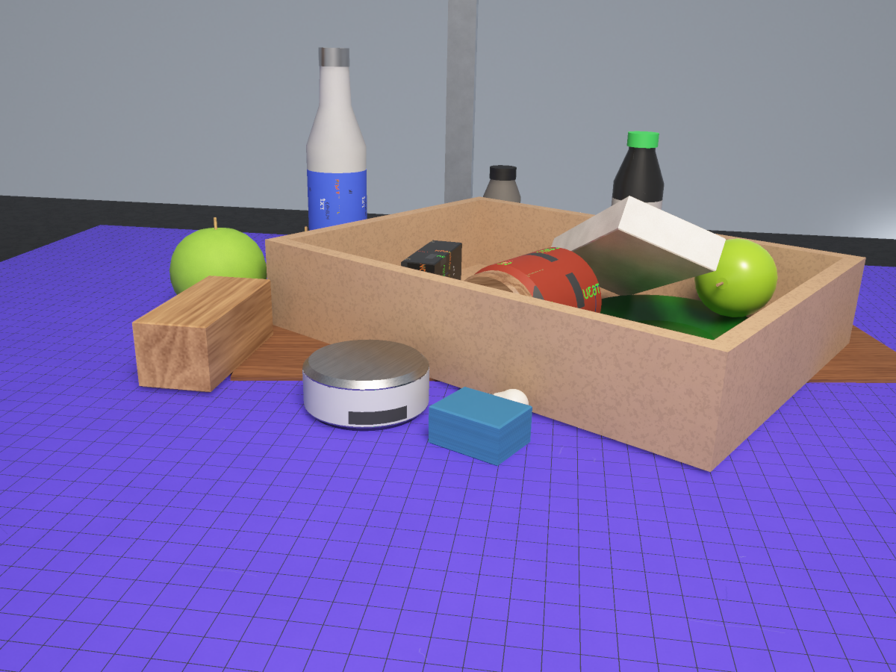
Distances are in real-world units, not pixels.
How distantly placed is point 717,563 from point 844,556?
2.59 inches

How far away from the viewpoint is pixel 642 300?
0.741 meters

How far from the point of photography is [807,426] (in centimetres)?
54.6

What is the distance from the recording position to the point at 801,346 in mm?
577

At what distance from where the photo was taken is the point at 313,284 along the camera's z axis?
664mm

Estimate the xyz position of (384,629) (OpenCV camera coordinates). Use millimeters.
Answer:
(-27, 125, 348)

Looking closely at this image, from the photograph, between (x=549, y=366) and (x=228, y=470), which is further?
(x=549, y=366)

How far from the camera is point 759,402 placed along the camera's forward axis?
0.526 meters

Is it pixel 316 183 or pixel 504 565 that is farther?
pixel 316 183

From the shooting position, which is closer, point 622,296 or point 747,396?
point 747,396

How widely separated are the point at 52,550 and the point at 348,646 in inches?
6.43

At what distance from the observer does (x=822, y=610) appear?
366mm

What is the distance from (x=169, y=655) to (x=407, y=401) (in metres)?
0.232

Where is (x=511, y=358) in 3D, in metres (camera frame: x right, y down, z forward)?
(0.043, 0.015, 0.552)

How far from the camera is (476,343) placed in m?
0.568

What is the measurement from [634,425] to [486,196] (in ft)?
1.545

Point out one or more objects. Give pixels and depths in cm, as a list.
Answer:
- block (480, 425): 48.3 cm

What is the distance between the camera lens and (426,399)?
549 mm
